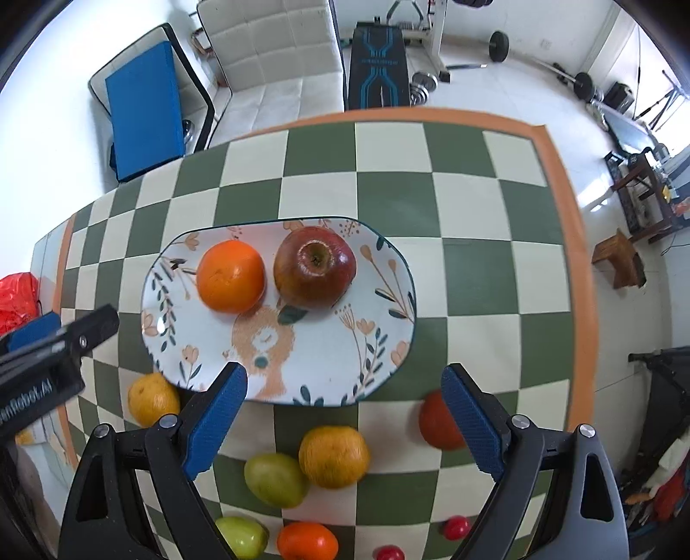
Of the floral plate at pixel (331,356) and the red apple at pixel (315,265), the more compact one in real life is the red apple.
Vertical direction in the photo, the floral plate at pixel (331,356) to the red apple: up.
